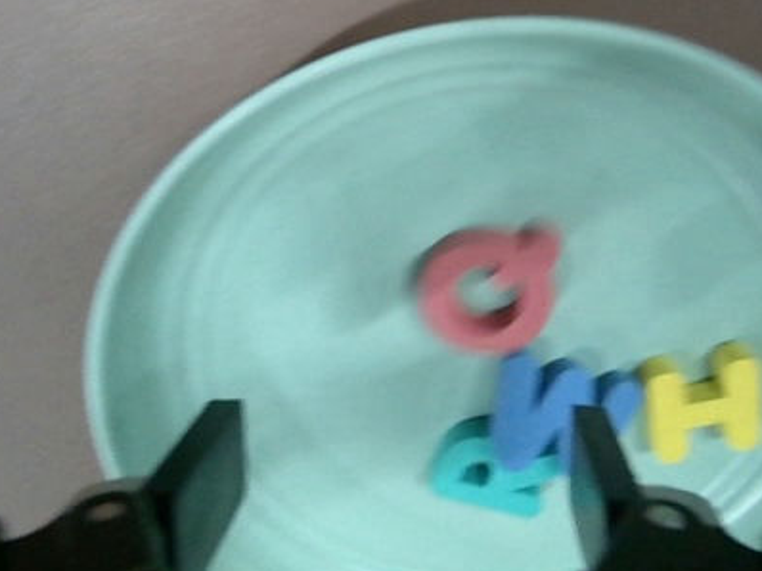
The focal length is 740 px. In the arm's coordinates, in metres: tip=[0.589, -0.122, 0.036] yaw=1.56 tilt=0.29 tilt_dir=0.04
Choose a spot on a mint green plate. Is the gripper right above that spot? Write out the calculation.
Mint green plate: pixel (718, 217)
Spot straight below the gripper: (413, 353)
Offset right in the image ≈ 0.078 m
Offset up in the image ≈ 0.039 m
Image right, in the arm's axes = (cos(yaw), sin(yaw)) = (cos(1.56), sin(1.56)) = (0.011, 1.000)
Image up, in the arm's axes = (-sin(yaw), cos(yaw)) = (-1.000, 0.011)
Move = offset right × image right + offset up × image up = 0.078 × (0.011, 1.000) + 0.039 × (-1.000, 0.011) = (-0.038, 0.078) m
Goal = tip + move = (0.589, -0.122) + (-0.038, 0.078) = (0.551, -0.044) m
Distance to move = √((-0.038)² + 0.078²) = 0.087 m
Lined up (within 0.02 m)? 0.087 ≥ 0.02, so no
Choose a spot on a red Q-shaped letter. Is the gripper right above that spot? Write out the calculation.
Red Q-shaped letter: pixel (517, 259)
Spot straight below the gripper: (413, 353)
Offset right in the image ≈ 0.027 m
Offset up in the image ≈ 0.031 m
Image right, in the arm's axes = (cos(yaw), sin(yaw)) = (cos(1.56), sin(1.56)) = (0.011, 1.000)
Image up, in the arm's axes = (-sin(yaw), cos(yaw)) = (-1.000, 0.011)
Move = offset right × image right + offset up × image up = 0.027 × (0.011, 1.000) + 0.031 × (-1.000, 0.011) = (-0.031, 0.027) m
Goal = tip + move = (0.589, -0.122) + (-0.031, 0.027) = (0.558, -0.095) m
Distance to move = √((-0.031)² + 0.027²) = 0.041 m
Lined up (within 0.02 m)? 0.041 ≥ 0.02, so no
